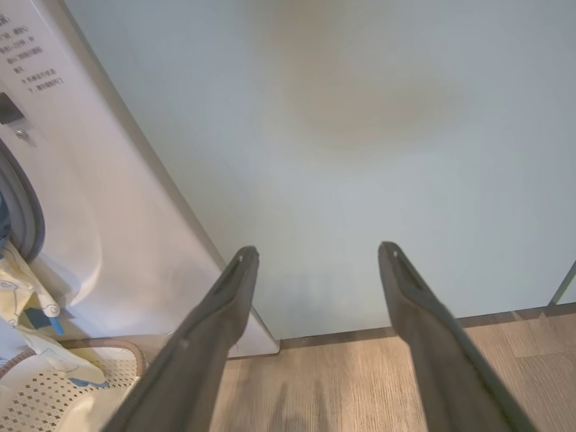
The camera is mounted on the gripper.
[request] Given the panel at (386, 150) and the machine at (87, 197), return the one farther from the camera.
[reply] machine
[request] Given the surface at (188, 191) and the surface at (139, 340), return the one farther from the camera.
[reply] surface at (139, 340)
[request] Given the surface at (264, 117) and the surface at (495, 277), return the one farther from the camera.
[reply] surface at (495, 277)
[request] Given the surface at (497, 350) and the surface at (12, 190), return the one farther from the camera.
[reply] surface at (497, 350)
[request] Camera distance of the surface at (47, 306), in cm? Leave out the unit.
[reply] 40.3
[request] Compute the norm of the vector from the panel at (386, 150) to the machine at (87, 197). Give it in cm. Leave out the unit.
[reply] 26.9
